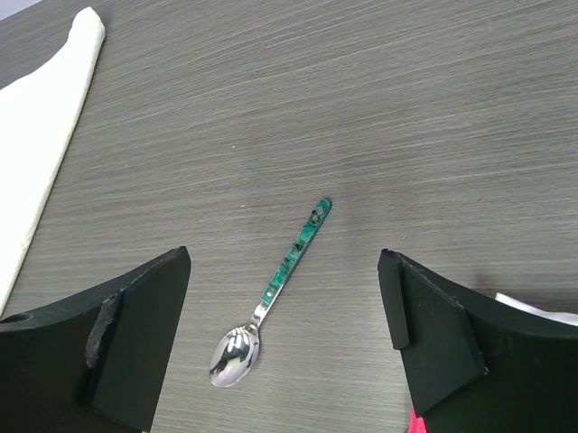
(1) State the lateral offset of the teal handle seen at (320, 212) with respect to the gripper tips. No need to be exact. Tell me briefly.
Solution: From here, 30 mm right.
(2) I need the approach-axis distance from the fingertips to the teal handle. No need to be exact. Tell me briefly.
Solution: About 131 mm along the axis.
(3) how far do I still have to push forward to be even with the spoon
No need to be exact. Tell me briefly.
Solution: That'd be 27 mm.
(4) To grab the spoon, do I steer left or right? Tell me briefly.
Solution: For the spoon, it's left.
